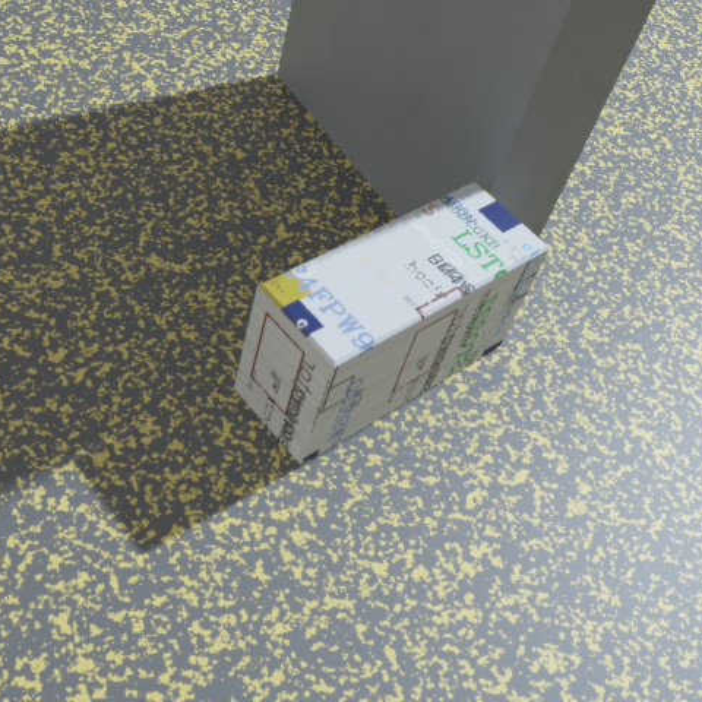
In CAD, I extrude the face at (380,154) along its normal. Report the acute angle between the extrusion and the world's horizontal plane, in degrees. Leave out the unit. 0
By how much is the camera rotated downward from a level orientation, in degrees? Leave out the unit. 49
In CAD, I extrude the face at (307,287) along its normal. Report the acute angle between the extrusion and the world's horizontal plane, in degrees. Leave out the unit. 90
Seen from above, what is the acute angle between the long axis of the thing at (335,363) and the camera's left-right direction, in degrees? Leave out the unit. 41
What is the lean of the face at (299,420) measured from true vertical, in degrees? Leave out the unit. 0
